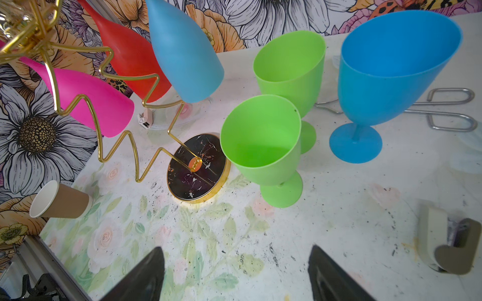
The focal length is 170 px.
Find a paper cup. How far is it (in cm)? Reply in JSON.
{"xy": [59, 201], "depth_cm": 41.0}
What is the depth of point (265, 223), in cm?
28.8
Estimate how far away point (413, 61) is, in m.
0.18
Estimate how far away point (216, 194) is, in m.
0.35
